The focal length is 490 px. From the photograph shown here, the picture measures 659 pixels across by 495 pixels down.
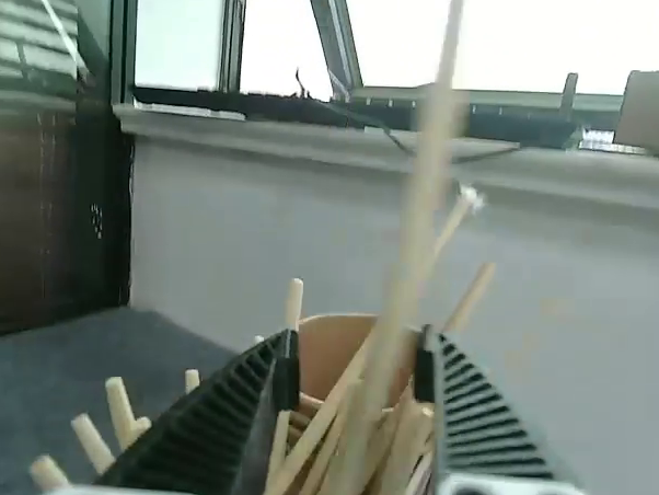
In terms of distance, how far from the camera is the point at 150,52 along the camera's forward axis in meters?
0.642

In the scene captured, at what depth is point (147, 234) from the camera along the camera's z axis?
0.634 metres

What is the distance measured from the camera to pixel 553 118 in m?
0.322

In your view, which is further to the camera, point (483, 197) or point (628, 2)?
point (628, 2)

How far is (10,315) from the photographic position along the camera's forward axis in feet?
1.926

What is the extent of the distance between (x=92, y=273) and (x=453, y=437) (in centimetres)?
65.0

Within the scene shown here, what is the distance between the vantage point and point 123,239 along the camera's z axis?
659 millimetres

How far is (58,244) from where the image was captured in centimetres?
61.1

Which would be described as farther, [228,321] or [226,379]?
[228,321]

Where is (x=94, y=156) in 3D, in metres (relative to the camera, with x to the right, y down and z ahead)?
(-0.288, -0.112, 0.617)

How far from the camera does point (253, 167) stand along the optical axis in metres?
0.508

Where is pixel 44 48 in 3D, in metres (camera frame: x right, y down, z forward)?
(-0.316, -0.220, 0.556)

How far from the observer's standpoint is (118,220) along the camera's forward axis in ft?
2.134

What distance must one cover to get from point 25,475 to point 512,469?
16.56 inches

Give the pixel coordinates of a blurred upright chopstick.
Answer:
(412, 257)

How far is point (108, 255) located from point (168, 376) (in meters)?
0.207

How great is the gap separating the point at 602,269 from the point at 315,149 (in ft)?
0.810

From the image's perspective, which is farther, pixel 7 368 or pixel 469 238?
pixel 7 368
